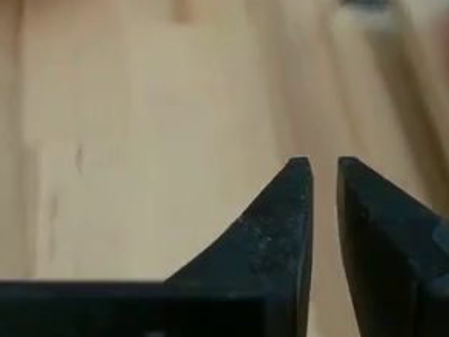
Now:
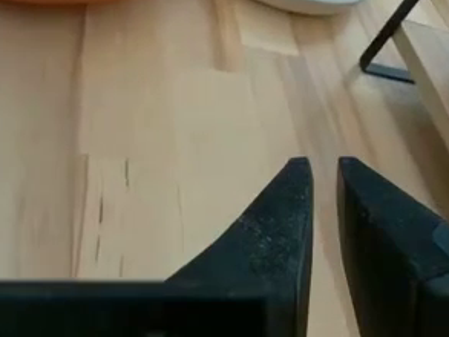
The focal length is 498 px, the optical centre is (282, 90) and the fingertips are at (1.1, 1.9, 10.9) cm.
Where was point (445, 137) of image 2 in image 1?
[423, 89]
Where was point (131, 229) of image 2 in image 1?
[88, 221]
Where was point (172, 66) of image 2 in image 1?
[126, 26]
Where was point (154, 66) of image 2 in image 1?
[105, 29]
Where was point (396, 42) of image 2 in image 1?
out of view
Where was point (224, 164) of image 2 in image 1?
[186, 138]
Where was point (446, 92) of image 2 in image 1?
[429, 33]
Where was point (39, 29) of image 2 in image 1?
out of view
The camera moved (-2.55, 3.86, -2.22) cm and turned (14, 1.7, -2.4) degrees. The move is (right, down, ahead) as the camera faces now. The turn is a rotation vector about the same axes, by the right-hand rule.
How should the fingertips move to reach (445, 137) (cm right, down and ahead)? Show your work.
Match in image 1: (423, 89)
Lens distortion: small
Corrected for the turn = (423, 89) rotated by (-14, -1.7, 2.4) degrees = (409, 218)
Parallax in y = 218 − 137 = 81 px
Pixels from centre = 218 − 90 = 128 px
Depth = (focal length × move down − pixels from centre × move ahead) ÷ parallax = (498 × 3.86 − 128 × (-2.22)) ÷ 81 = (1922.28 − (-284.16)) ÷ 81 = 2206.44 ÷ 81 = 27.2 cm
Right of the camera = (x − centre x) × depth ÷ focal length = (445 − 282) × 27.2 ÷ 498 = 8.9 cm
Down from the camera = (y − centre y) × depth ÷ focal length = (137 − 90) × 27.2 ÷ 498 = 2.6 cm
Offset = (right, down, depth) − fingertips = (8.9, 2.6, 27.2) − (1.1, 1.9, 10.9) = (7.8, 0.7, 16.3) cm
If I closed now, would that point be between the fingertips? no
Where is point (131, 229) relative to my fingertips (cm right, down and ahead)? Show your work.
Match in image 1: (88, 221)
Lens distortion: small
Corrected for the turn = (88, 221) rotated by (-14, -1.7, 2.4) degrees = (41, 356)
Parallax in y = 356 − 229 = 127 px
Pixels from centre = 356 − 90 = 266 px
Depth = (focal length × move down − pixels from centre × move ahead) ÷ parallax = (498 × 3.86 − 266 × (-2.22)) ÷ 127 = (1922.28 − (-590.52)) ÷ 127 = 2512.8 ÷ 127 = 19.8 cm
Right of the camera = (x − centre x) × depth ÷ focal length = (131 − 282) × 19.8 ÷ 498 = -6.0 cm
Down from the camera = (y − centre y) × depth ÷ focal length = (229 − 90) × 19.8 ÷ 498 = 5.5 cm
Offset = (right, down, depth) − fingertips = (-6.0, 5.5, 19.8) − (1.1, 1.9, 10.9) = (-7.1, 3.6, 8.9) cm
If I closed now, would that point be between the fingertips? no
